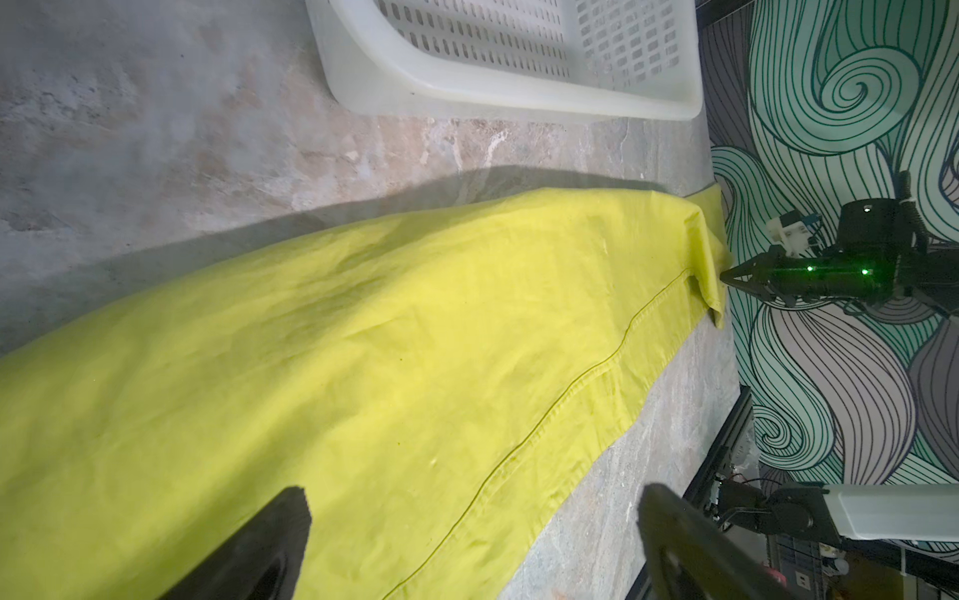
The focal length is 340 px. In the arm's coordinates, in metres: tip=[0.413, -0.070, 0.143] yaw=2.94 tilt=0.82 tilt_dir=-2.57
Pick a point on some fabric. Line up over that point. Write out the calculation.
Fabric: pixel (417, 363)
Where the gripper would land: (346, 411)
Offset right in the image ≈ 0.047 m
Offset up in the image ≈ 0.023 m
Image right, in the arm's axes = (cos(yaw), sin(yaw)) = (cos(2.94), sin(2.94)) = (-0.980, 0.200)
Image up, in the arm's axes = (-sin(yaw), cos(yaw)) = (-0.200, -0.980)
Move = offset right × image right + offset up × image up = 0.047 × (-0.980, 0.200) + 0.023 × (-0.200, -0.980) = (-0.051, -0.013) m
Goal = tip + move = (0.413, -0.070) + (-0.051, -0.013) = (0.362, -0.083) m
Distance to move = √((-0.051)² + (-0.013)²) = 0.053 m
Lined up before the move (within 0.02 m)? 0.053 ≥ 0.02, so no
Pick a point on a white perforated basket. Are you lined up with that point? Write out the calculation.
White perforated basket: pixel (564, 61)
Where the gripper would land: (346, 411)
Offset right in the image ≈ 0.217 m
Offset up in the image ≈ 0.303 m
Image right, in the arm's axes = (cos(yaw), sin(yaw)) = (cos(2.94), sin(2.94)) = (-0.980, 0.200)
Image up, in the arm's axes = (-sin(yaw), cos(yaw)) = (-0.200, -0.980)
Move = offset right × image right + offset up × image up = 0.217 × (-0.980, 0.200) + 0.303 × (-0.200, -0.980) = (-0.273, -0.254) m
Goal = tip + move = (0.413, -0.070) + (-0.273, -0.254) = (0.140, -0.324) m
Distance to move = √((-0.273)² + (-0.254)²) = 0.373 m
Lined up (within 0.02 m)? 0.373 ≥ 0.02, so no
